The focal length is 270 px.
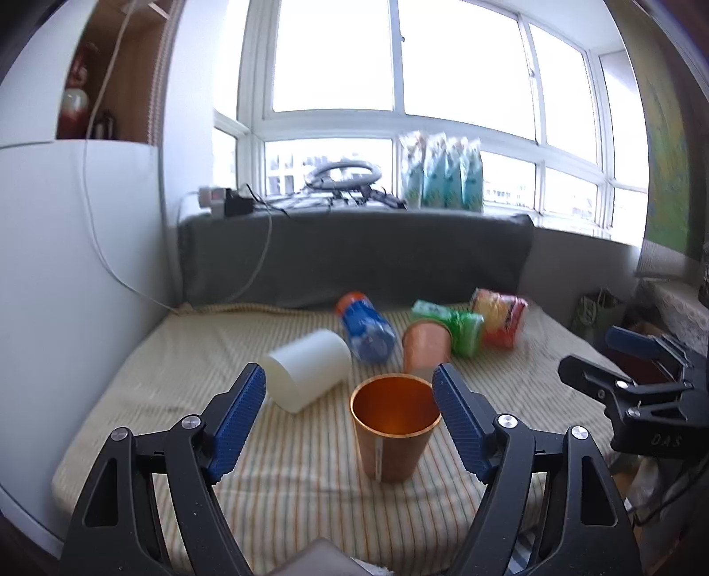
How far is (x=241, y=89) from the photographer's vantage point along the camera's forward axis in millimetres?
937

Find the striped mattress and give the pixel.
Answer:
(288, 469)

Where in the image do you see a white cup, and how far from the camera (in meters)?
(310, 370), 0.278 meters

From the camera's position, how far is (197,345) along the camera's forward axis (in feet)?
1.329

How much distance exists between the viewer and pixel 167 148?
0.462 m

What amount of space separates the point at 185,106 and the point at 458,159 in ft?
2.487

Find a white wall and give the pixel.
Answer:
[75, 265]

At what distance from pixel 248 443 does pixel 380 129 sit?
1.298 m

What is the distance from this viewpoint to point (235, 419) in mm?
80

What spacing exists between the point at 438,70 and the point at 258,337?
1.500 meters

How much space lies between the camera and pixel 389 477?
19.4cm

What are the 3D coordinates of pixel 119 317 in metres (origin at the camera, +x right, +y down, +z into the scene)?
(-0.421, 0.042, 0.365)

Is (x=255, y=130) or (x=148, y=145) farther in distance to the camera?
(x=255, y=130)

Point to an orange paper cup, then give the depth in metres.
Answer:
[394, 427], 0.234 metres

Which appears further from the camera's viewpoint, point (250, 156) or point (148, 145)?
point (250, 156)

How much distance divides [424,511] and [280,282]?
480 millimetres

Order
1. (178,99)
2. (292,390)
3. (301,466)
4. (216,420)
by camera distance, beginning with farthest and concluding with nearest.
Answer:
(178,99) > (292,390) > (301,466) > (216,420)

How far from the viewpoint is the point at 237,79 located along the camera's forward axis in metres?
0.907

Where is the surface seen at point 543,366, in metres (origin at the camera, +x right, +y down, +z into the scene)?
(0.299, 0.111, 0.331)

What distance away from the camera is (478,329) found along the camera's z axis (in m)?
0.353

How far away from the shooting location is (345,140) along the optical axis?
1161 mm
